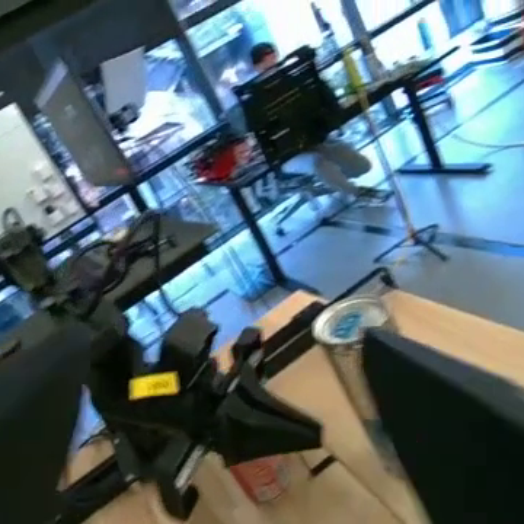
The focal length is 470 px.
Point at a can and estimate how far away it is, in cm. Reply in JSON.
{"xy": [262, 475], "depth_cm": 55.1}
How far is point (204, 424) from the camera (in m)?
0.370
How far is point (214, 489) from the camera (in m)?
0.634
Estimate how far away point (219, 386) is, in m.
0.389
